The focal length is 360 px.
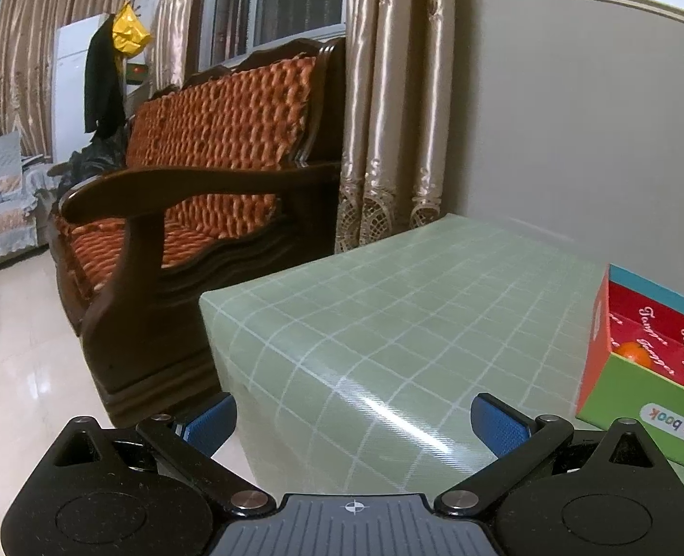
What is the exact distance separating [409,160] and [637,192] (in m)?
0.462

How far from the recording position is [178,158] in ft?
3.917

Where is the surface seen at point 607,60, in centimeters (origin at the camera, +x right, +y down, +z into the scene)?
(48.1, -42.1, 43.7)

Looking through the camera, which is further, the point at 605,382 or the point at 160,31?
the point at 160,31

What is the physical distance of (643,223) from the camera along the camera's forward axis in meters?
0.481

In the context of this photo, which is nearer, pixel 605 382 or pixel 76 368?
pixel 605 382

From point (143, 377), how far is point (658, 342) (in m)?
0.815

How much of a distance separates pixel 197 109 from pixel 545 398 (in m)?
1.328

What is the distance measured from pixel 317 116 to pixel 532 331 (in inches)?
26.19

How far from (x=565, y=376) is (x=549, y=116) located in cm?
55.0

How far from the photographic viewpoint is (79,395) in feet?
2.577

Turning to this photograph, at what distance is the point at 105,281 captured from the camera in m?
0.569

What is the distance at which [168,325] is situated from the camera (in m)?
0.598

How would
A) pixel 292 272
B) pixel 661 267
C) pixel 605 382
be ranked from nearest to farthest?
pixel 605 382, pixel 292 272, pixel 661 267

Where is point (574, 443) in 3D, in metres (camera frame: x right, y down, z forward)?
(0.063, 0.043, 0.075)

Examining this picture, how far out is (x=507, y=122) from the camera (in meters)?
0.626

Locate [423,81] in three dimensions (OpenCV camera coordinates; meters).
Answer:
(0.161, -0.403, 0.643)

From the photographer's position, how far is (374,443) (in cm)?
21.1

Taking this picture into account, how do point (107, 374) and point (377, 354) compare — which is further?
point (107, 374)

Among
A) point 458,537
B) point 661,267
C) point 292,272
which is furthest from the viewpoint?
point 661,267

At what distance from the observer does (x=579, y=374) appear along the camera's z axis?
248mm

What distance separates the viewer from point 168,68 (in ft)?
4.846

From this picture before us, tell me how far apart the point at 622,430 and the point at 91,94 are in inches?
93.15
